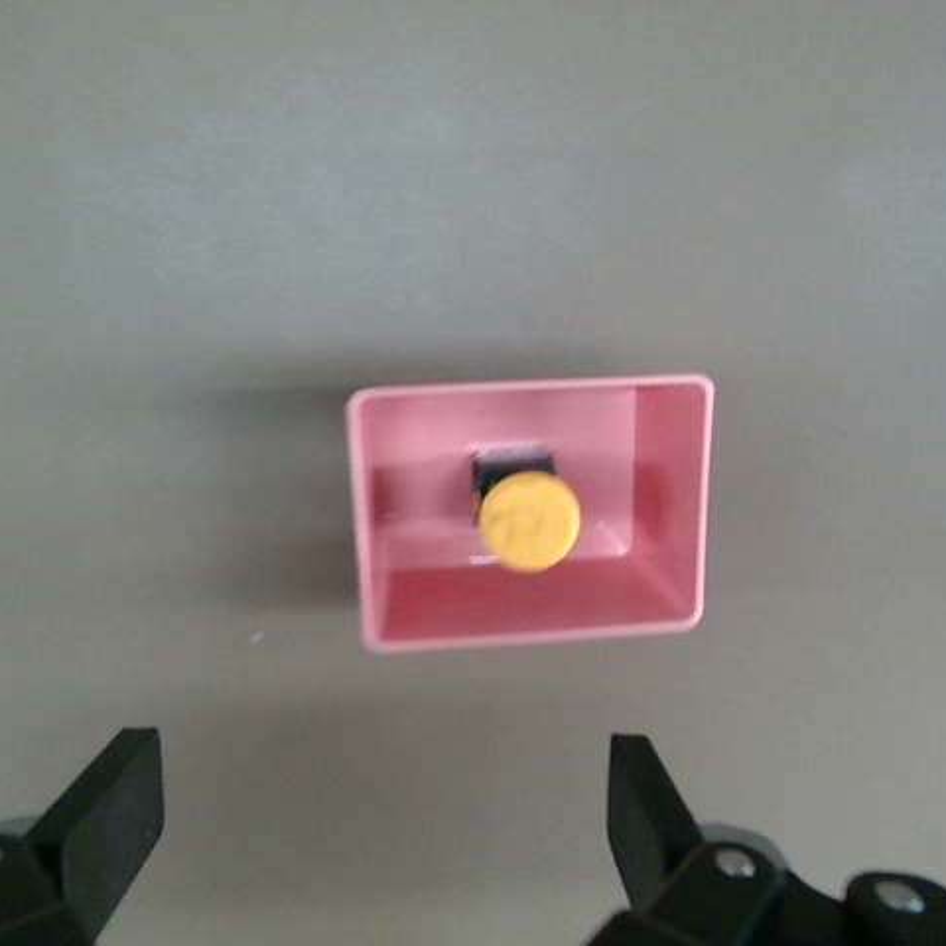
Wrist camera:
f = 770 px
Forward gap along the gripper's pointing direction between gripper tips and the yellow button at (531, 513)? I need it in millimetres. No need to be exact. ~134 millimetres
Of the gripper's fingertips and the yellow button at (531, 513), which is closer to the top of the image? the yellow button at (531, 513)
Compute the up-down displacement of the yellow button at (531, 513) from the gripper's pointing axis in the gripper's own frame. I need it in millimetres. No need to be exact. 30 millimetres up
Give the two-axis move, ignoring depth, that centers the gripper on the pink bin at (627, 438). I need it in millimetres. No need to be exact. 103 millimetres to the right and 53 millimetres up
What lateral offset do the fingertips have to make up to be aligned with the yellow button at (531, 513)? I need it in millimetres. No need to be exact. 46 millimetres to the right
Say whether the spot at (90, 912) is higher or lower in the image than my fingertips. lower
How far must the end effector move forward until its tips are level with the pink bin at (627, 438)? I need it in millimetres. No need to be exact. ~215 millimetres
